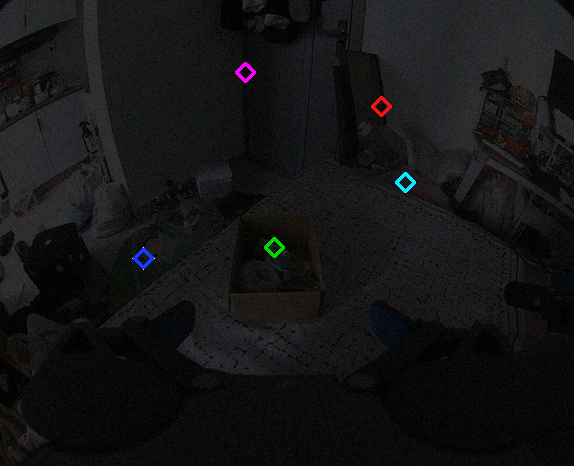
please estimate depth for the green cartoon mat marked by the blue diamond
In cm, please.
116.7

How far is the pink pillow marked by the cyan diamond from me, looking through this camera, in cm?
85.5

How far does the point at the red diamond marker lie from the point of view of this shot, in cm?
111.8

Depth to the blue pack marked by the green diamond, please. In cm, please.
54.6

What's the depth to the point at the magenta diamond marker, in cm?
148.7

